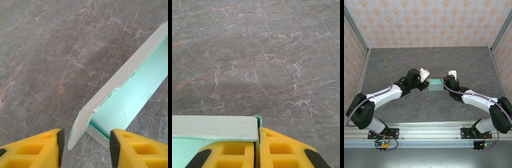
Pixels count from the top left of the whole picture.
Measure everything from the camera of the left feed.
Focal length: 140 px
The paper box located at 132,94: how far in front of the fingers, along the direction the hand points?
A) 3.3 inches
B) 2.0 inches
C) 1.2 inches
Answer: B)
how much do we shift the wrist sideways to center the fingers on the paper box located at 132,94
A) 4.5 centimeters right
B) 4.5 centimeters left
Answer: A)
